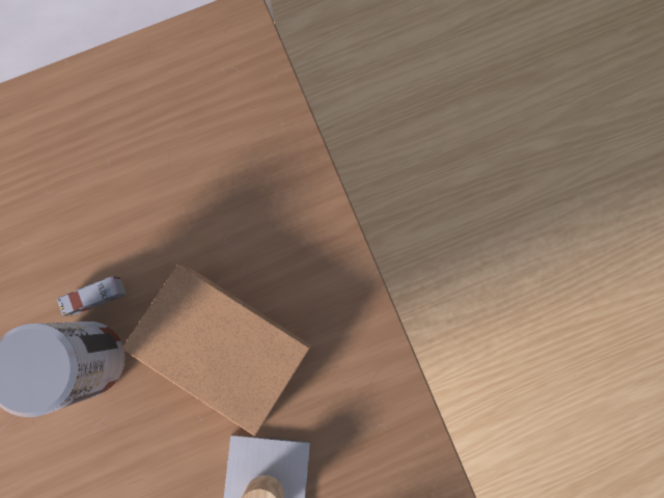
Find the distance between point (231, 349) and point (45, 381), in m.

0.152

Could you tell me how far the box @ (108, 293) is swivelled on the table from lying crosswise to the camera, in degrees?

22

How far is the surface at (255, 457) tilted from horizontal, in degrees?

0

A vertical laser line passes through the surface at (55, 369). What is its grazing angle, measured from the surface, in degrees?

90

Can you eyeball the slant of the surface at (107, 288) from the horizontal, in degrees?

0

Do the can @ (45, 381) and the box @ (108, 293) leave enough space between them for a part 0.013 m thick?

no

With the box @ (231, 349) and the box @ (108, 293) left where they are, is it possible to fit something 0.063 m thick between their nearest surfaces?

no

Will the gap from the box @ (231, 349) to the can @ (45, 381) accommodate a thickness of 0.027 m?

no

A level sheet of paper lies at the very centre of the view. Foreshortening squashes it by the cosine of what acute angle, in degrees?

7

